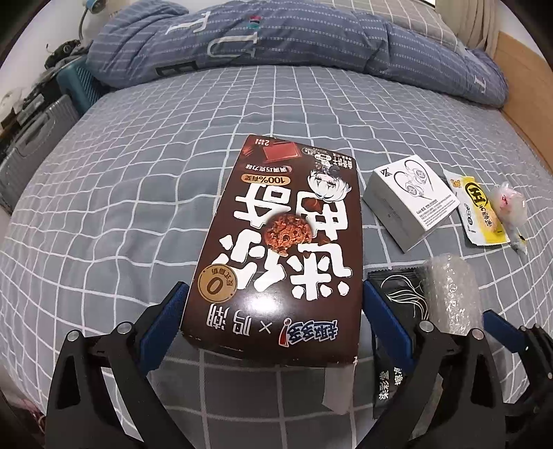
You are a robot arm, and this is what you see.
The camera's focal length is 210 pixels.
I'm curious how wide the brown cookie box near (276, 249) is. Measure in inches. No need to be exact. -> ~4 inches
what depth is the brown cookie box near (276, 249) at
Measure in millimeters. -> ~113 millimeters
